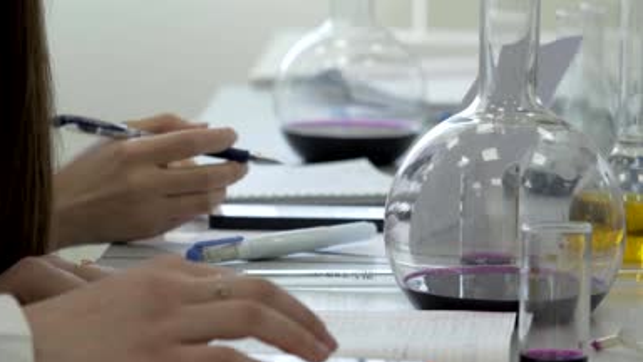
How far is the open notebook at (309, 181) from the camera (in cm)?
207.1
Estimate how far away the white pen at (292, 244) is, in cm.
180.4
